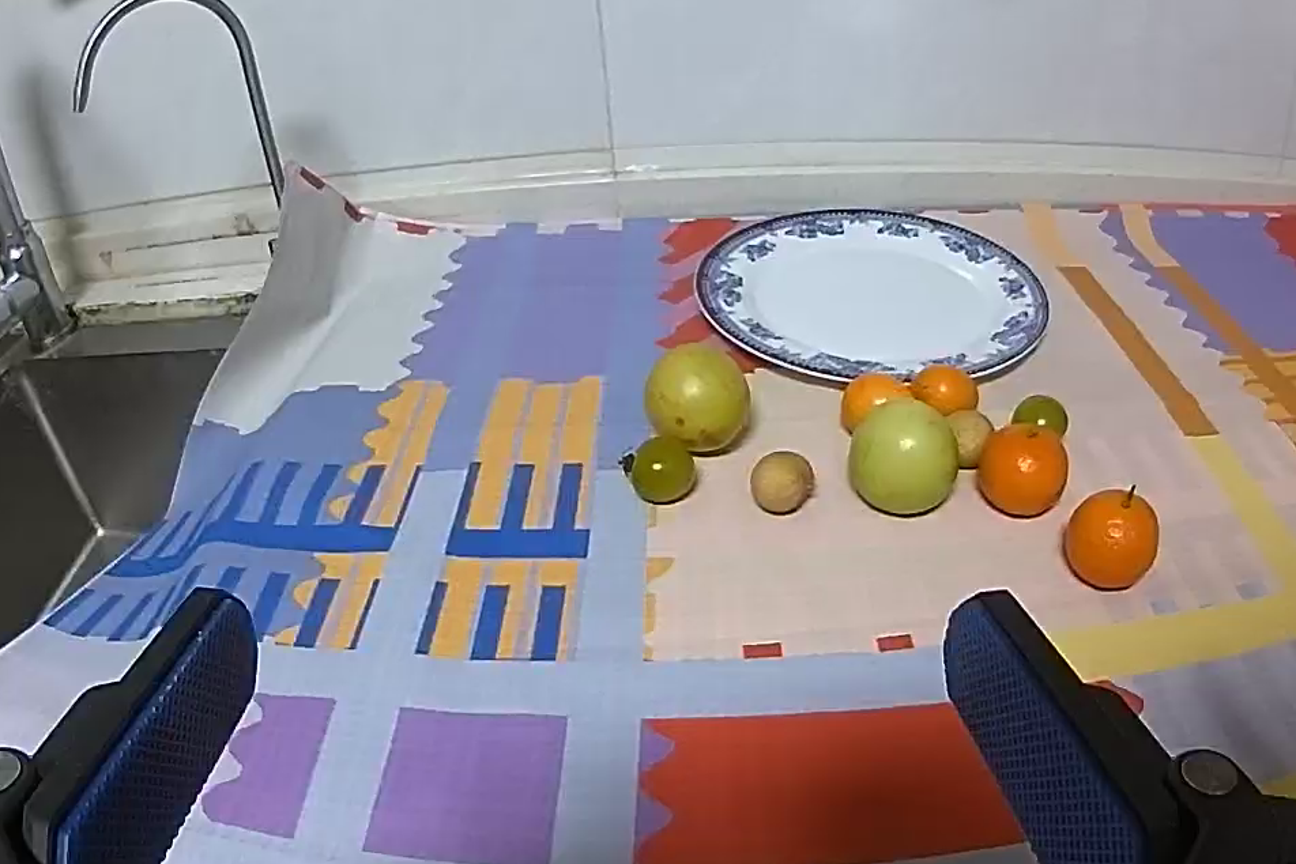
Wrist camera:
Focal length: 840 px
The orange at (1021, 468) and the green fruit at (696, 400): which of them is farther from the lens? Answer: green fruit
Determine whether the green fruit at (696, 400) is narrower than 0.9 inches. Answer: No.
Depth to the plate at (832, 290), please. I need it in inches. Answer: 20.1
